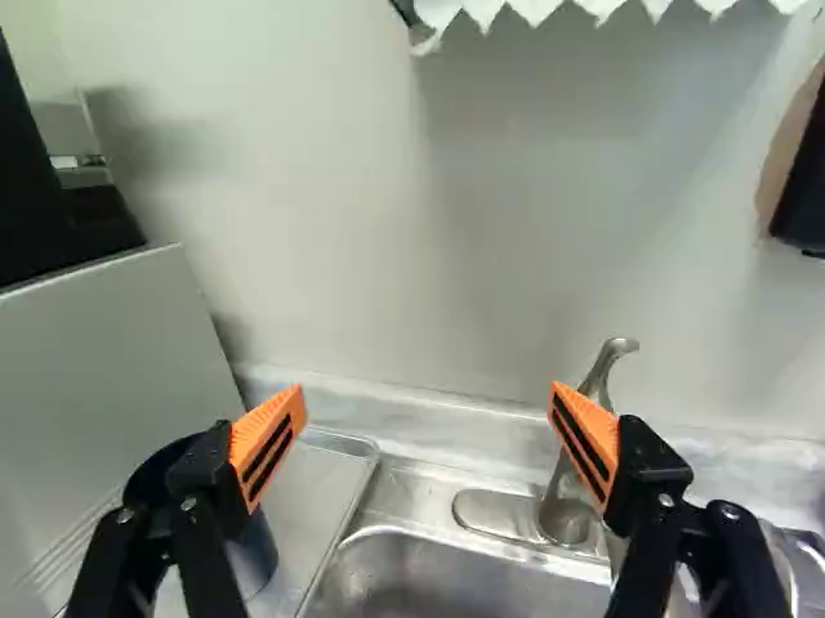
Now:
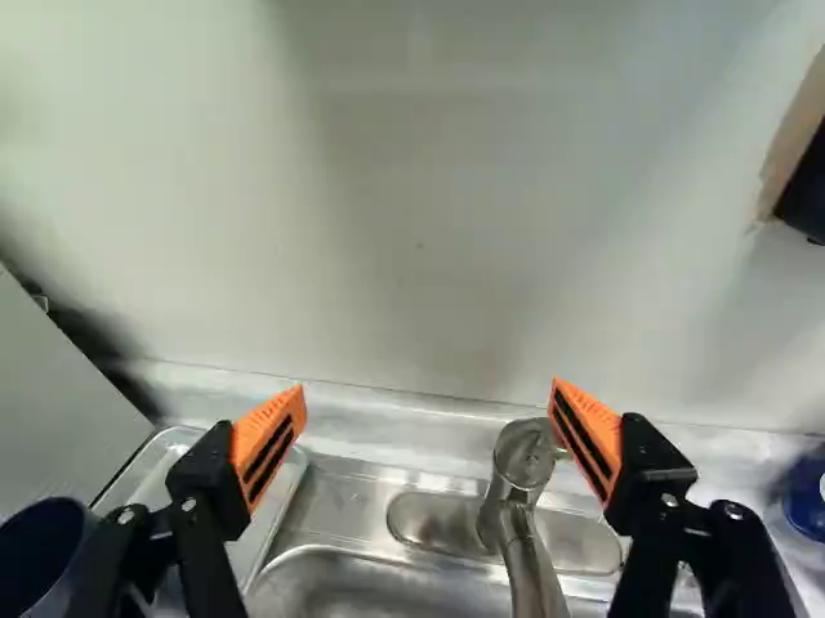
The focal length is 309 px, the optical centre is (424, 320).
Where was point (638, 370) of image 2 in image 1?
[680, 372]
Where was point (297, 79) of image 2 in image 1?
[429, 149]
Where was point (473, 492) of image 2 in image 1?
[532, 492]
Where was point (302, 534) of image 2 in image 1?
[374, 517]
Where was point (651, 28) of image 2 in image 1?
[662, 116]
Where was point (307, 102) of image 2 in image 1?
[433, 163]
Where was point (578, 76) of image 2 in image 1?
[615, 145]
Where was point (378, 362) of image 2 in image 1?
[449, 363]
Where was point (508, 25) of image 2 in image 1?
[570, 117]
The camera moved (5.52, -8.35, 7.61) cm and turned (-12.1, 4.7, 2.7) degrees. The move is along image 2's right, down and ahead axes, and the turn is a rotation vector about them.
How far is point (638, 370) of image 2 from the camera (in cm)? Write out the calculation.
Same point in image 1: (680, 372)
Lens distortion: small
Without the rotation = (680, 372) rotated by (12.1, -4.7, -2.7) degrees = (638, 294)
Parallax in y = 294 - 370 = -76 px
Pixels from centre = 294 - 320 = -26 px
Depth = (focal length * move down - pixels from centre * move ahead) / parallax = (309 * (-8.35) - (-26) * 7.61) / (-76) = (-2580.15 - (-197.86)) / (-76) = -2382.29 / (-76) = 31.3 cm
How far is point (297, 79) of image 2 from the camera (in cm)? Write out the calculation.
Same point in image 1: (429, 149)
Lens distortion: small
Without the rotation = (429, 149) rotated by (12.1, -4.7, -2.7) degrees = (391, 51)
Parallax in x = 391 - 297 = 94 px
Pixels from centre = 391 - 424 = -33 px
Depth = (focal length * move right - pixels from centre * move ahead) / parallax = (309 * 5.52 - (-33) * 7.61) / 94 = (1705.68 - (-251.13)) / 94 = 1956.81 / 94 = 20.8 cm
